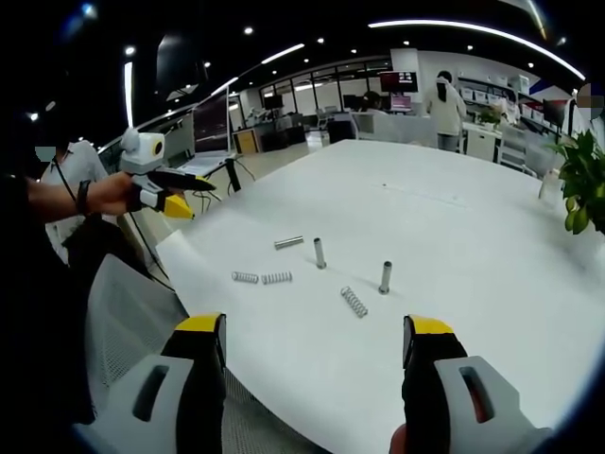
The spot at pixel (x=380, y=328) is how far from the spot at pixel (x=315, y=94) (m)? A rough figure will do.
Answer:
6.38
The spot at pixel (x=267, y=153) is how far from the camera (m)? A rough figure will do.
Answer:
4.63
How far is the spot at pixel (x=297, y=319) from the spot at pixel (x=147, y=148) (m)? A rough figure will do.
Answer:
0.35
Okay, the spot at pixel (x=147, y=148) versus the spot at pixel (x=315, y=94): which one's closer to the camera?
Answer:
spot at pixel (x=147, y=148)
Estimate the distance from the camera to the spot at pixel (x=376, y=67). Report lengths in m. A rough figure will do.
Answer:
4.10
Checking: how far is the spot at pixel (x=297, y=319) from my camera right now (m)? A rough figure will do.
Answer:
0.26
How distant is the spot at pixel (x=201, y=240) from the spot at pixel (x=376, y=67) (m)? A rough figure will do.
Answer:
6.36
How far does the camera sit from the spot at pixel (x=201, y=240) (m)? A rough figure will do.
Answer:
0.48
